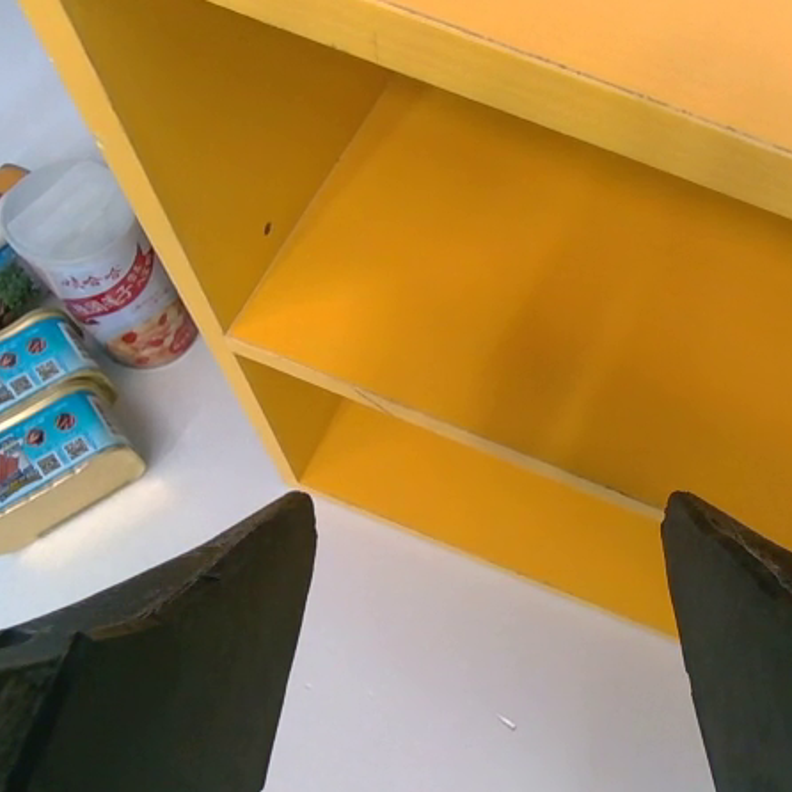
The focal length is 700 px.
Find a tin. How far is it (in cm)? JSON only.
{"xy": [50, 460], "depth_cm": 37.1}
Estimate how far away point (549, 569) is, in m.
0.422
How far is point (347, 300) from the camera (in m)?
0.271
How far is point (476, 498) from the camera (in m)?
0.435
